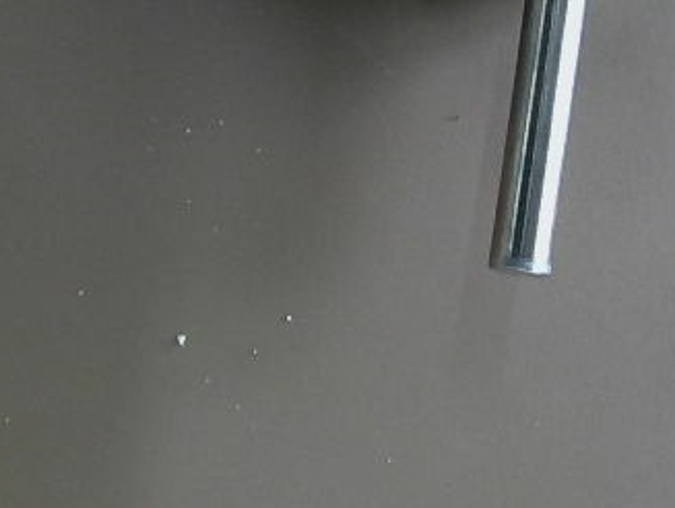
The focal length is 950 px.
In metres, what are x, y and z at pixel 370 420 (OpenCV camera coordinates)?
(0.012, 0.058, 0.331)

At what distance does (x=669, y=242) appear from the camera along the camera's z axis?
331 mm

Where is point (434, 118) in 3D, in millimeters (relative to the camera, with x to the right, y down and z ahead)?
(33, -46, 327)

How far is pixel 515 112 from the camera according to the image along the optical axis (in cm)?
28.1

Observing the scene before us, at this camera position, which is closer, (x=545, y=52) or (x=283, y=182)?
(x=545, y=52)

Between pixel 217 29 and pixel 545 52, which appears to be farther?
pixel 217 29

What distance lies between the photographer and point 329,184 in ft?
1.07

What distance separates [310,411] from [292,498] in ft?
0.10

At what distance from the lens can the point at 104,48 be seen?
323 mm

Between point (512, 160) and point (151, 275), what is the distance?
0.13 m

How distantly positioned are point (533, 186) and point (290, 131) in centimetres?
9.2

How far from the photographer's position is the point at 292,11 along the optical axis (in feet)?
1.06

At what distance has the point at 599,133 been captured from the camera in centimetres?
32.9

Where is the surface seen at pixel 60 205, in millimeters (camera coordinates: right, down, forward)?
(-91, -16, 325)

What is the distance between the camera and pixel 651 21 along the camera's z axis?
12.88 inches

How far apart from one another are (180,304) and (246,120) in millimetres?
66

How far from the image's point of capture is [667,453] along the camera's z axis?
1.095ft

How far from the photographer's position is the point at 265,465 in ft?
1.08

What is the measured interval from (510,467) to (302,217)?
114 mm

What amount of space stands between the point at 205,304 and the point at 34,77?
9.3 centimetres
